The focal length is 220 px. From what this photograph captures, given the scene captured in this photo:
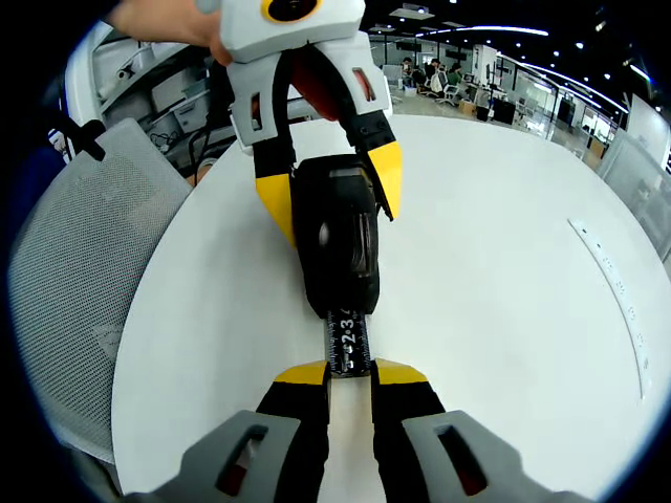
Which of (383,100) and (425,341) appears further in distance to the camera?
(425,341)

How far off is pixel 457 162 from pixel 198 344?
38.4 centimetres

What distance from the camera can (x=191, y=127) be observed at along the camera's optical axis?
0.970 metres

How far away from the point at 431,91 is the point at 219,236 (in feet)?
18.800

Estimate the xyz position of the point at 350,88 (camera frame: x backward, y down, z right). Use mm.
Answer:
(-103, -98, 4)

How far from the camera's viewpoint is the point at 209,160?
0.796 metres

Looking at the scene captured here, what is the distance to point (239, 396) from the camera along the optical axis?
0.370ft

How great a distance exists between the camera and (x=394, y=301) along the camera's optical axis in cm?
15.2

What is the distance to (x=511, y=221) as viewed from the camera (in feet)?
0.642

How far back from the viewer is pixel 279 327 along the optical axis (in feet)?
0.479

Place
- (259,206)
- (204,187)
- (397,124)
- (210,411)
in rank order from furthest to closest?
(397,124) > (204,187) > (259,206) > (210,411)

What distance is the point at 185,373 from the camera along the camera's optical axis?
4.74 inches

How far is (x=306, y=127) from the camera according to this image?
1.440 ft

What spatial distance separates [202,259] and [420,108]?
4452 millimetres

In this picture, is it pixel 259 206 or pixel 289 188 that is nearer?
pixel 289 188

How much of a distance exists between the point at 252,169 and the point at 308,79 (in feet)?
0.806

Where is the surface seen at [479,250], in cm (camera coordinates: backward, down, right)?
(-17.4, -0.5, 12.2)
